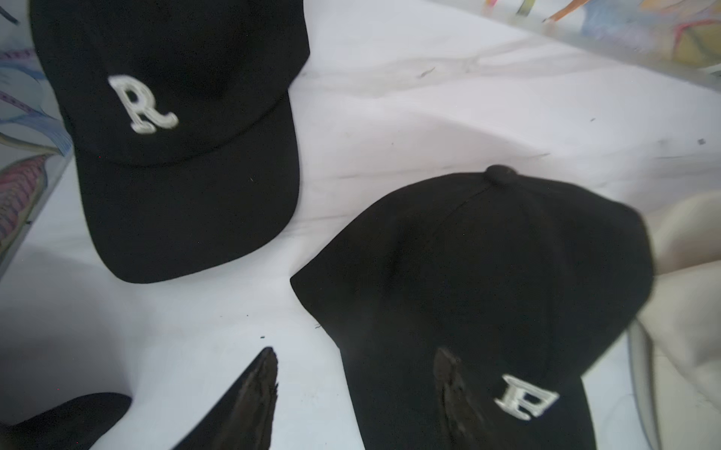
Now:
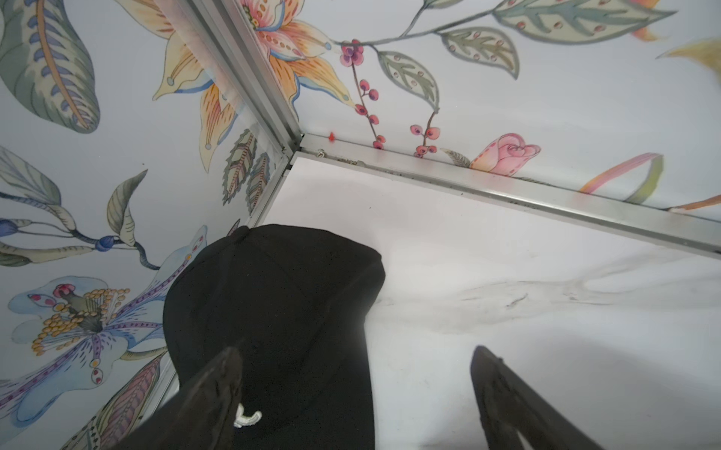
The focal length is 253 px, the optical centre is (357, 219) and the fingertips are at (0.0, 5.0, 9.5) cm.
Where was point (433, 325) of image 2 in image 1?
[353, 92]
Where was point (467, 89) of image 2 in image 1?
out of view
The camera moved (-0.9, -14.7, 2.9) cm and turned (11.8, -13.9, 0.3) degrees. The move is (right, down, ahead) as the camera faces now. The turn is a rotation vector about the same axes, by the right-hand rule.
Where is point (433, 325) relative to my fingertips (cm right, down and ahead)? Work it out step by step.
Match in image 1: (353, 92)
Lens distortion: small, but non-square pixels can throw off triangulation
Depth ≈ 21.9 cm
Right of the camera ≈ 6.6 cm
Down from the camera ≈ 8.7 cm
From the fingertips = (right, down, depth) − fingertips = (6.6, 8.7, 21.9) − (0.0, 5.0, 9.5) = (6.6, 3.7, 12.4) cm
Between the fingers? no
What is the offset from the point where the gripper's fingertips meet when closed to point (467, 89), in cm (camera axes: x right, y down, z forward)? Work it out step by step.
Match in image 1: out of view, so can't triangulate
Depth ≈ 21.8 cm
Right of the camera ≈ 9.5 cm
Down from the camera ≈ -10.5 cm
From the fingertips = (right, down, depth) − fingertips = (9.5, -10.5, 21.8) − (0.0, 5.0, 9.5) = (9.5, -15.5, 12.3) cm
Between the fingers? no
